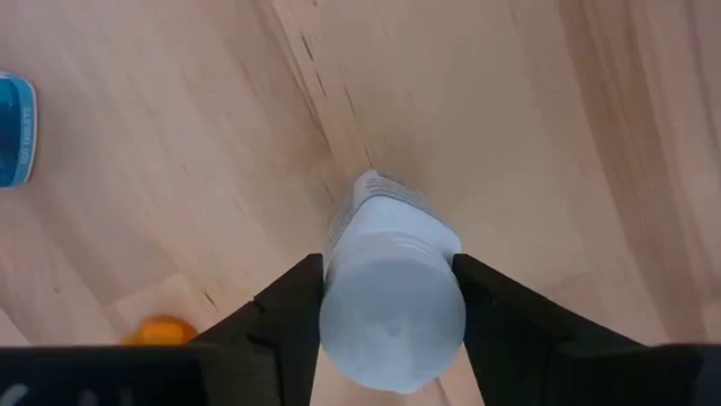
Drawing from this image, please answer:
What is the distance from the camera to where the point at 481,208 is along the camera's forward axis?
0.171 m

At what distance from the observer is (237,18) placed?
0.149 metres

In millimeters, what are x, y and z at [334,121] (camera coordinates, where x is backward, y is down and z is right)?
(-160, -37, -10)

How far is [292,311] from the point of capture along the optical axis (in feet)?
0.227

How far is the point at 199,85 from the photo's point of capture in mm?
155

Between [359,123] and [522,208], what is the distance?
8.6 centimetres

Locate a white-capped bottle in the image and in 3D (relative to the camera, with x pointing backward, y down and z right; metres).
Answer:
(392, 299), at (-0.091, 0.023, 0.009)

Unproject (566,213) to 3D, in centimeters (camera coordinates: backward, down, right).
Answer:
(-17.3, 0.4, 9.9)

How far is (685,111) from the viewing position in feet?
0.529

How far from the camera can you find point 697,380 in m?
0.038

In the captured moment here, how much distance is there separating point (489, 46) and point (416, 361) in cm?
12.9

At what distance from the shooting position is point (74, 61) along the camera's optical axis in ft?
0.499

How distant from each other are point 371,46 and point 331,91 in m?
0.025

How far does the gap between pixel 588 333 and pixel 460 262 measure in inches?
1.59

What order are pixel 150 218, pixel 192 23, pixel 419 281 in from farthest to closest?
pixel 150 218, pixel 192 23, pixel 419 281

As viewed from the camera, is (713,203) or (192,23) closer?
(192,23)

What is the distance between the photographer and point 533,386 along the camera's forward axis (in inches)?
2.60

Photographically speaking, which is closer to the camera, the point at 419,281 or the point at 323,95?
the point at 419,281
